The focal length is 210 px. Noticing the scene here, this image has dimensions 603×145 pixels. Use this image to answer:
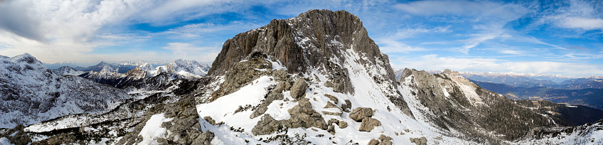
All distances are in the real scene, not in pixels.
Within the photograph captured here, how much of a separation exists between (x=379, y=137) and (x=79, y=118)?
93591mm

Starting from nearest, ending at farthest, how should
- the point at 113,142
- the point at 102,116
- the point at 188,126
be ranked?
the point at 188,126 → the point at 113,142 → the point at 102,116

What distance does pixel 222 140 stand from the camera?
15.9 metres

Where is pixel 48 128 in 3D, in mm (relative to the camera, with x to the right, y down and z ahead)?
(-66584, 14703, 56031)

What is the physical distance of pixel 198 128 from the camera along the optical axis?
53.0 ft

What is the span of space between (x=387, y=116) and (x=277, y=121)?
49.5 feet

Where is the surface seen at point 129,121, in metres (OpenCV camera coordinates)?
(-33.88, 9.61, 41.97)

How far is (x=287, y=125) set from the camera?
22516mm

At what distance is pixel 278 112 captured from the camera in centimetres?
2517

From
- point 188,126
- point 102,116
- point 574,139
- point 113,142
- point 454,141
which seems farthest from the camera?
point 102,116

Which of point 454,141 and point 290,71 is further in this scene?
point 290,71

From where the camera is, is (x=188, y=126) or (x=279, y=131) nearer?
(x=188, y=126)

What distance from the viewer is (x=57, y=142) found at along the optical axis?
58.8 feet

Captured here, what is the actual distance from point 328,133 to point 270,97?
11.4 metres

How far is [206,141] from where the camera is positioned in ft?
49.1

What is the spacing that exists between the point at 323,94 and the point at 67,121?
8350 cm

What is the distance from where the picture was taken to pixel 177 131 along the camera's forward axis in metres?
15.4

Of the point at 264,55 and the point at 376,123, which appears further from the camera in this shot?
the point at 264,55

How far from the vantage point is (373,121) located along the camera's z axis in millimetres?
25109

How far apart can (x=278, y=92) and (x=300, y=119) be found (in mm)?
10535

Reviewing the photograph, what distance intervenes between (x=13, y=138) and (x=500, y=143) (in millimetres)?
98643

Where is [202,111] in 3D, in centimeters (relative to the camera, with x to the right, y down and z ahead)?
(-1603, 638, 3438)

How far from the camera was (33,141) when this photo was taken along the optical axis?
1862 cm
